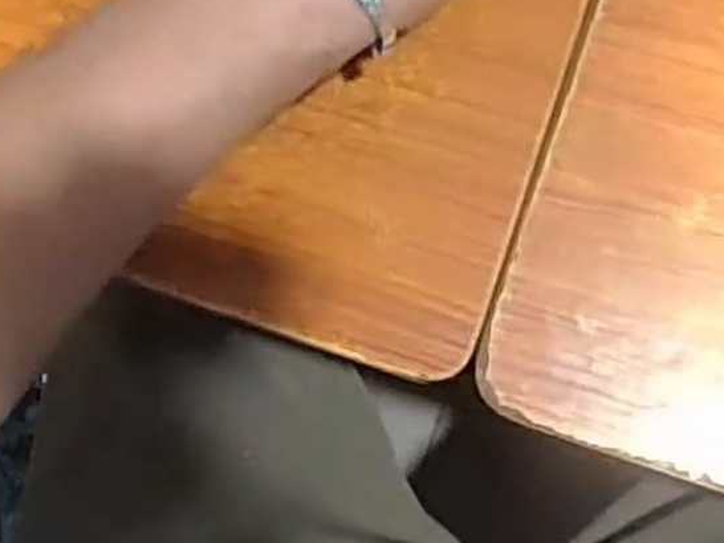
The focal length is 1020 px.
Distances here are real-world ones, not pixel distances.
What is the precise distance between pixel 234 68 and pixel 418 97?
0.098m

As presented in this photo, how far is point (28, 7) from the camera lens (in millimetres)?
399

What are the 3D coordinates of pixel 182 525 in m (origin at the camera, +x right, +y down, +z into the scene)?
(-0.079, 0.112, 0.451)

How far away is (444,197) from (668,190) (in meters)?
0.080

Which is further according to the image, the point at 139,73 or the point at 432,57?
the point at 432,57

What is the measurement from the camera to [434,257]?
1.221 feet

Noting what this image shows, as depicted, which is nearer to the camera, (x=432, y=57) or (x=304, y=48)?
(x=304, y=48)

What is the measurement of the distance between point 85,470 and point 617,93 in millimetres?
282

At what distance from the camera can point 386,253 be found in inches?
14.73

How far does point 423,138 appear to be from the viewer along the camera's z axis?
0.378 metres

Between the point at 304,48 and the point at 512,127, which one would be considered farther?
the point at 512,127

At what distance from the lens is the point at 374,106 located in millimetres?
381

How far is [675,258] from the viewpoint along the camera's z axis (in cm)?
35.7

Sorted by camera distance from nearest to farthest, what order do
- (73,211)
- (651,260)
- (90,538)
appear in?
1. (73,211)
2. (651,260)
3. (90,538)

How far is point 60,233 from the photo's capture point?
0.970 feet

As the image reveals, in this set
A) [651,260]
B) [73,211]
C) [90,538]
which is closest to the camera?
[73,211]

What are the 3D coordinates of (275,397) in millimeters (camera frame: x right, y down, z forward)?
(-42, 61, 495)

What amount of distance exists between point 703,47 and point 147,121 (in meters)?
0.201

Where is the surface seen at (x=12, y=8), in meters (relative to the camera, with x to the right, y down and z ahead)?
(-0.134, -0.101, 0.400)

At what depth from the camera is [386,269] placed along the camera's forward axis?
373 millimetres

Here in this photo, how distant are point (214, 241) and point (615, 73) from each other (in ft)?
0.521

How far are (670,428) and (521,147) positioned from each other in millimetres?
114

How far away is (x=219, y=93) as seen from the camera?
0.300 metres
